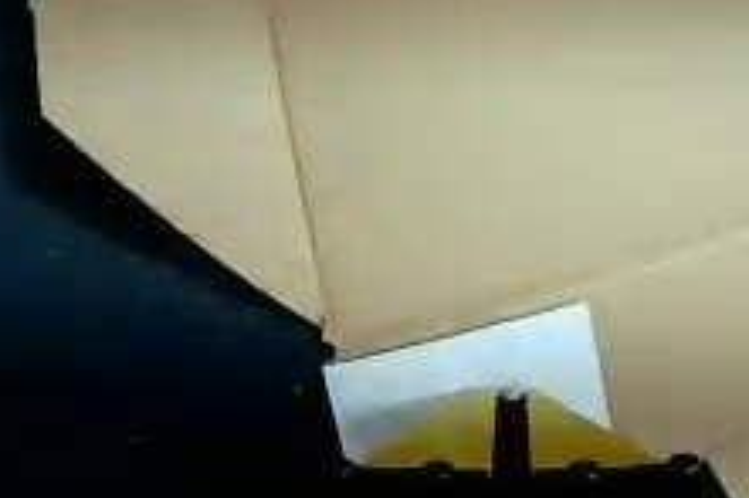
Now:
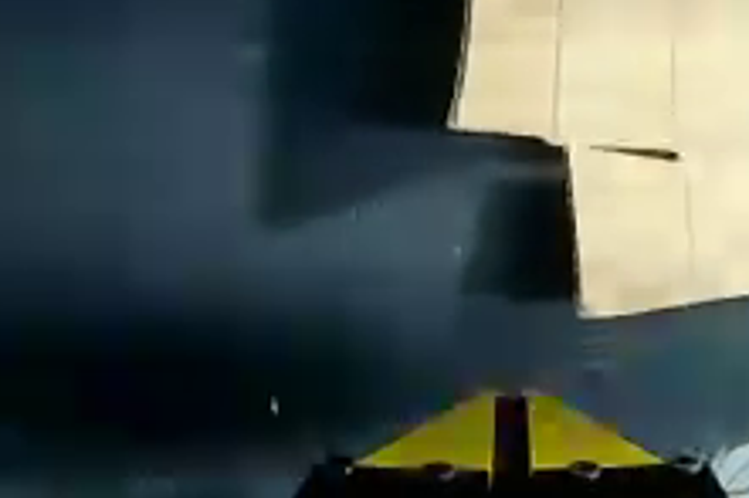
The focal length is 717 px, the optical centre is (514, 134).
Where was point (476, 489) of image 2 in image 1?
on the gripper
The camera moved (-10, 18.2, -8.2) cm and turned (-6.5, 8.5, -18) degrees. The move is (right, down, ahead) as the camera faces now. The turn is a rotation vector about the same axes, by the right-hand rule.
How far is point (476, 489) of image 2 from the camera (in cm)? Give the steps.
Match in image 1: it moves with the camera, so can't triangulate
Depth ≈ 8.0 cm
